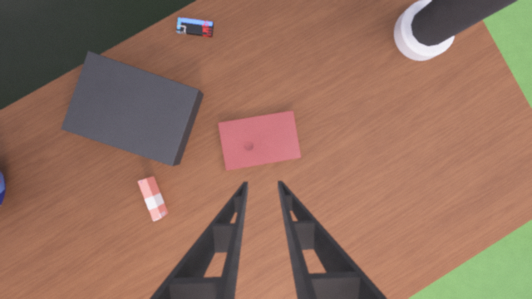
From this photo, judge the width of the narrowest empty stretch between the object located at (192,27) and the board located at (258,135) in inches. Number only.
5.4
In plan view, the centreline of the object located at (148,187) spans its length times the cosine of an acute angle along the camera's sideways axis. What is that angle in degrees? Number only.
69
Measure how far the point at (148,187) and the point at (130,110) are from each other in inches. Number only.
4.5
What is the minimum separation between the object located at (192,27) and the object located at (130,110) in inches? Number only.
3.1
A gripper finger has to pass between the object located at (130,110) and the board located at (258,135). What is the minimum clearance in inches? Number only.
1.5
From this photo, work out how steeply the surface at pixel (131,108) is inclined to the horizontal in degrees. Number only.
0
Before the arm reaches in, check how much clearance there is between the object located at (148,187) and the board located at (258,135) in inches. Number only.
4.4
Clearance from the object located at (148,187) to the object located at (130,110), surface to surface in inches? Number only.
1.2
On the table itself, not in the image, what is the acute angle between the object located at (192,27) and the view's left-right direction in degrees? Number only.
6
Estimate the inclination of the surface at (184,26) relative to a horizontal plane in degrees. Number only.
0
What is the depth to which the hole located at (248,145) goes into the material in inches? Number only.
0.2
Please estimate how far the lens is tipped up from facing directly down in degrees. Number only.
2
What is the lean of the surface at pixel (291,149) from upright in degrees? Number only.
90
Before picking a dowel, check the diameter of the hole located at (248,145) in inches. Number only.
0.6
